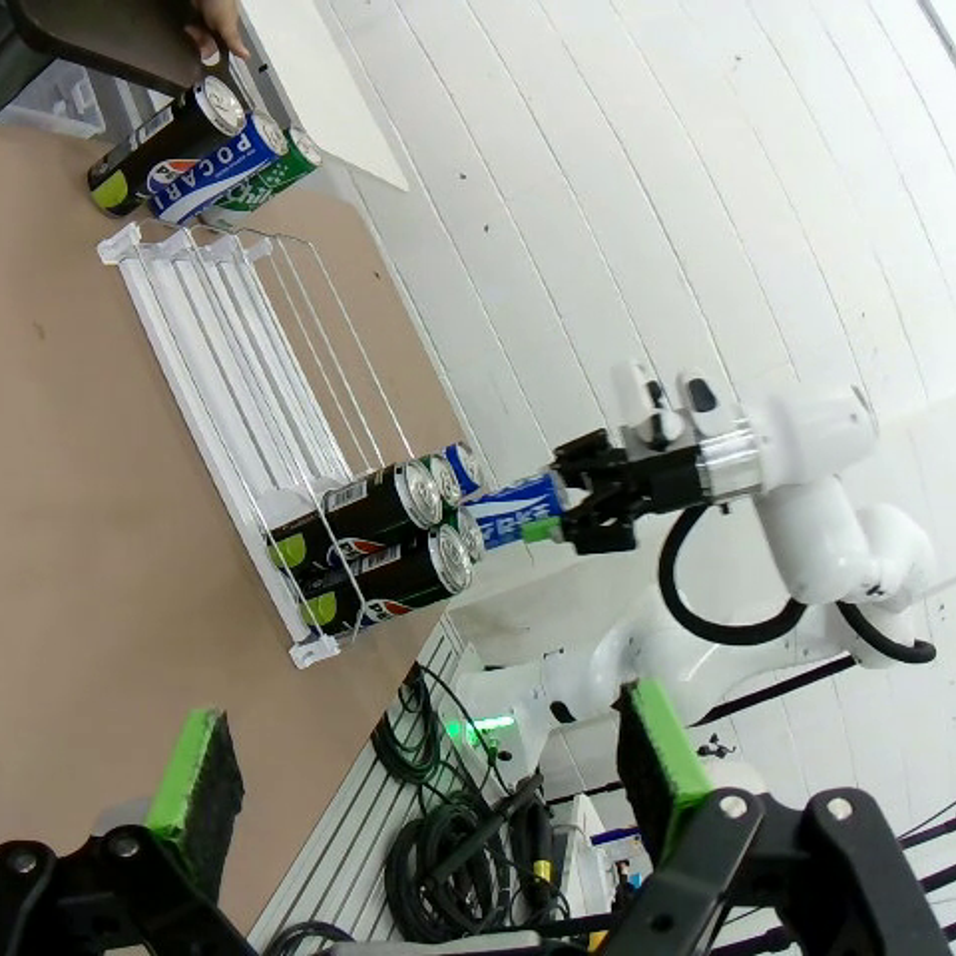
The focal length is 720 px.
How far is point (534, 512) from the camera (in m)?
0.66
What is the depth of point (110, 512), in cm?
43.5
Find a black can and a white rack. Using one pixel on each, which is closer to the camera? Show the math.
Black can: pixel (377, 512), depth ≈ 52.6 cm
White rack: pixel (247, 403), depth ≈ 61.9 cm
Compare the depths: 52.6 < 61.9
Answer: black can
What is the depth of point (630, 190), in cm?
185.5
